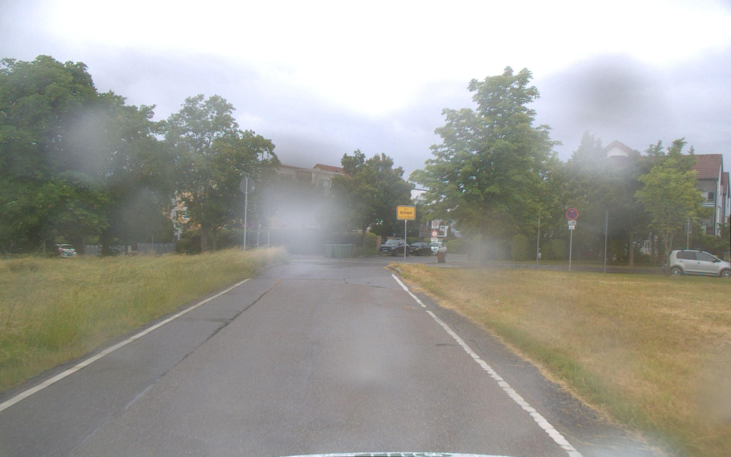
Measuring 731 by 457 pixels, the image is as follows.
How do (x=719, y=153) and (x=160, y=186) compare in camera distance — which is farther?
(x=719, y=153)

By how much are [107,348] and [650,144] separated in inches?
1888

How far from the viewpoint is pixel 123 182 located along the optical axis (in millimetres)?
39275

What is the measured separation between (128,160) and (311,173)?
27711mm

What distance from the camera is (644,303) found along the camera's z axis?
1337cm

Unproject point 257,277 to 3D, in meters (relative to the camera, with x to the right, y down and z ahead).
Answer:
(-3.58, 1.59, 19.40)

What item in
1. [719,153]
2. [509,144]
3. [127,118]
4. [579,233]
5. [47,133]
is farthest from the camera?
[719,153]

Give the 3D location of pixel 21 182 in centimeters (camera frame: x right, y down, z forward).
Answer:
(-1770, -202, 3104)

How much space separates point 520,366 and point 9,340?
5997 millimetres

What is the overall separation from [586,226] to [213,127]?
24765 millimetres

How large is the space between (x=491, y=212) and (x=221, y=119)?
17.6m

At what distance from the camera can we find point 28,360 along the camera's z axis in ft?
22.8

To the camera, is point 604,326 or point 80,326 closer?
point 80,326

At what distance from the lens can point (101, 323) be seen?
30.5 ft

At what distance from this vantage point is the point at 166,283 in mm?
13298

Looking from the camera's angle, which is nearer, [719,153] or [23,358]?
[23,358]

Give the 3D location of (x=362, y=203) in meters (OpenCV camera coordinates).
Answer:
(-0.77, -1.67, 51.92)

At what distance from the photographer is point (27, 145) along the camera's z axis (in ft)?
103

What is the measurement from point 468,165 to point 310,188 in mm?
35884

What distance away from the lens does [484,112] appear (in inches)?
1289

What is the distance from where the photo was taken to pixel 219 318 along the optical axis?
1055 centimetres

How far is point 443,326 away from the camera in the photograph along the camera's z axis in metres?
9.89

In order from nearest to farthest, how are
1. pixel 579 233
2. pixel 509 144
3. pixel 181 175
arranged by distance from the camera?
pixel 509 144, pixel 181 175, pixel 579 233
